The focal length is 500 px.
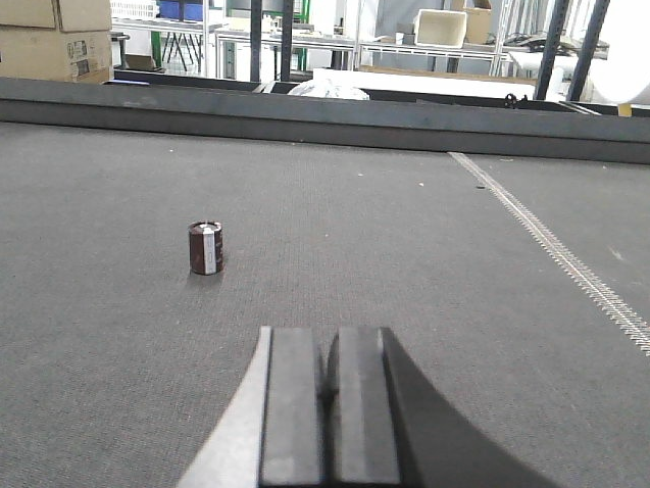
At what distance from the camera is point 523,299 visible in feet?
1.54

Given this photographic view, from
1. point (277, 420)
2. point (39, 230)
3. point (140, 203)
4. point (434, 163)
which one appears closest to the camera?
point (277, 420)

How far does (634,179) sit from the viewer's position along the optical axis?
83.3cm

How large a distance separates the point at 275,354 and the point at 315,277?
0.38 metres

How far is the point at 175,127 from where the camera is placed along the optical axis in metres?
0.92

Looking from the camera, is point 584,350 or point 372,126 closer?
point 584,350

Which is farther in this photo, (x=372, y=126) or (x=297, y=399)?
(x=372, y=126)

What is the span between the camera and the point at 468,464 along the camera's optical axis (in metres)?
0.07

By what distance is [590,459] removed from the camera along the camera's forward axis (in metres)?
0.30

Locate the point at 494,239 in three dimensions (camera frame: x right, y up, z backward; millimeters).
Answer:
(195, 5, -586)

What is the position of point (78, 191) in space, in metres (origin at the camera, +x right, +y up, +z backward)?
(-0.306, 0.066, -0.633)

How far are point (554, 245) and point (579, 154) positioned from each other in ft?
1.45

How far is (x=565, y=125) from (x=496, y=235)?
44.8 centimetres

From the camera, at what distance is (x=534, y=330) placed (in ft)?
1.39

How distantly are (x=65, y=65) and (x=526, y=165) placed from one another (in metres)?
0.86

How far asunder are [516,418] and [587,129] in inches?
29.90

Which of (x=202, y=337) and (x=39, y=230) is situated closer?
(x=202, y=337)

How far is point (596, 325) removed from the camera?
437mm

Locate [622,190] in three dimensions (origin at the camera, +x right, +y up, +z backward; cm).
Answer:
(45.4, 8.2, -77.8)

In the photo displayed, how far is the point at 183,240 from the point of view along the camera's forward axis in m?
0.54

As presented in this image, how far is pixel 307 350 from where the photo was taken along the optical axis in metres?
0.10

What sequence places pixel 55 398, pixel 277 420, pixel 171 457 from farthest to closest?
pixel 55 398
pixel 171 457
pixel 277 420

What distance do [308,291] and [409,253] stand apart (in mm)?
137
